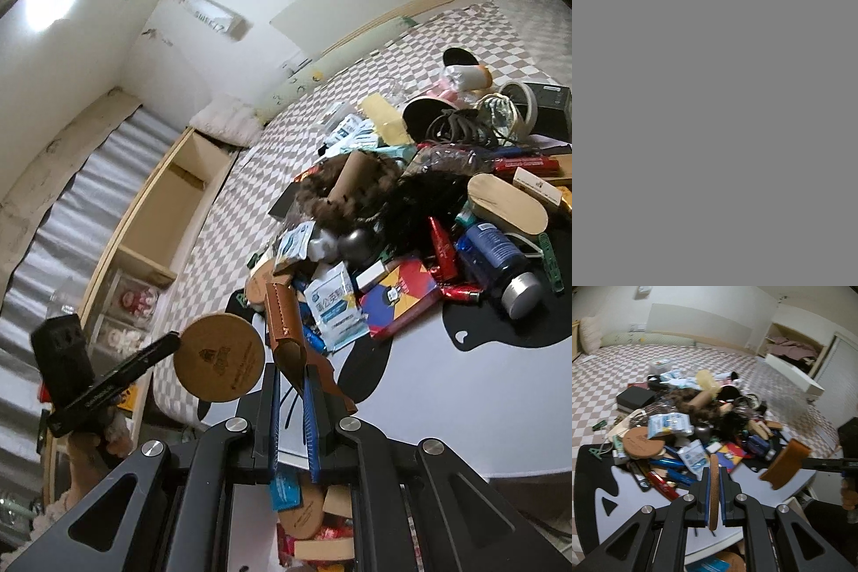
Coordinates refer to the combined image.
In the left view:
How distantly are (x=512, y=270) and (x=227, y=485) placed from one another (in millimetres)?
230

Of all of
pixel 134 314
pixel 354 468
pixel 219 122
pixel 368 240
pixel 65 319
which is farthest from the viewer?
pixel 219 122

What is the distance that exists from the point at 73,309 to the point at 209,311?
2.079ft

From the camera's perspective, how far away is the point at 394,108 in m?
0.317

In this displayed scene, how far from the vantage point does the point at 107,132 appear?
1.066 meters

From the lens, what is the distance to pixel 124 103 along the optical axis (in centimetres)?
113.8

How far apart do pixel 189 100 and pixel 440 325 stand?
1669mm

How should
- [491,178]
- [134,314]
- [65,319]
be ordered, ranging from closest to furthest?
[491,178] < [65,319] < [134,314]

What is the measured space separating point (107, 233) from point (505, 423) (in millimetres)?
1366

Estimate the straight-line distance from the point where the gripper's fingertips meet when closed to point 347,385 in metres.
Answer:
0.179

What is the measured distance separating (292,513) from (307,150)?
0.829 m

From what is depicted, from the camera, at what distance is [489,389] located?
166 mm

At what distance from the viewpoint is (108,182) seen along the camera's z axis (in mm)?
1062

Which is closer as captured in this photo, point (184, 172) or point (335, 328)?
point (335, 328)

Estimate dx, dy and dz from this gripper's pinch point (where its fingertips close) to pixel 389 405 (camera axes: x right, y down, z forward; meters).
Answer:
(0.097, 0.070, 0.105)

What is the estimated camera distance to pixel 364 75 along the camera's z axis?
72.7cm

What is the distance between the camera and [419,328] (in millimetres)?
251

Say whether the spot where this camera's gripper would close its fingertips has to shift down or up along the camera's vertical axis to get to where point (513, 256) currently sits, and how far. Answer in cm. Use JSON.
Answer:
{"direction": "up", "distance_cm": 7.1}

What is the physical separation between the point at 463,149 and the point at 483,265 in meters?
0.118

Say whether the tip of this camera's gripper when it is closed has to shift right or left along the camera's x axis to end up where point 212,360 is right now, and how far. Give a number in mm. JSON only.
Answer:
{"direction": "left", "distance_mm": 78}

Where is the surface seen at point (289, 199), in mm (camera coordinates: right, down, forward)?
(7, -180, 549)

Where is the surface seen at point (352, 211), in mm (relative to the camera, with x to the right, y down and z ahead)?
(77, -88, 306)

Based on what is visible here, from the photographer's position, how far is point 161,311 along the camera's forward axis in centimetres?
89.4

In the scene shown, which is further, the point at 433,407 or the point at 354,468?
the point at 433,407

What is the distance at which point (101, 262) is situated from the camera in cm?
73.7

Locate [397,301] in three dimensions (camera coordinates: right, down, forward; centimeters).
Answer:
(11.5, 1.5, 26.5)

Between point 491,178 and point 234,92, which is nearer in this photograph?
point 491,178
